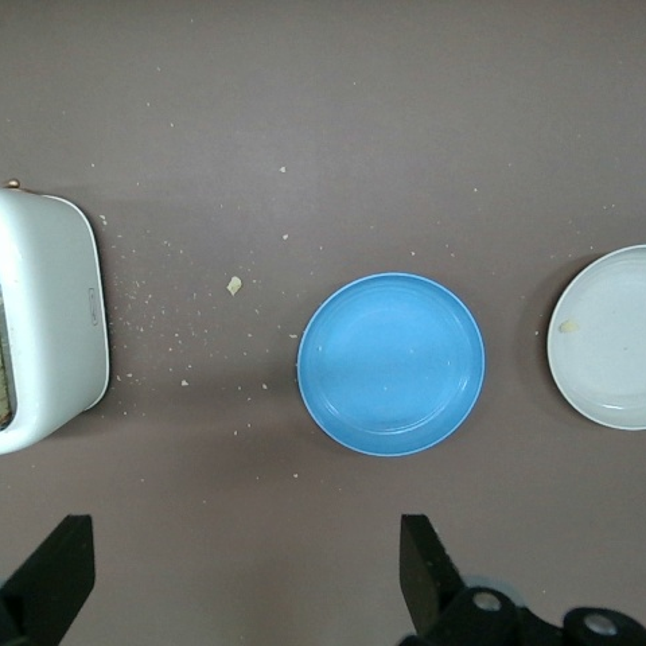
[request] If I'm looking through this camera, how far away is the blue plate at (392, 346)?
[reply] 22.5 in
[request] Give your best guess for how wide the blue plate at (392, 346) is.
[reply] 7.9 in
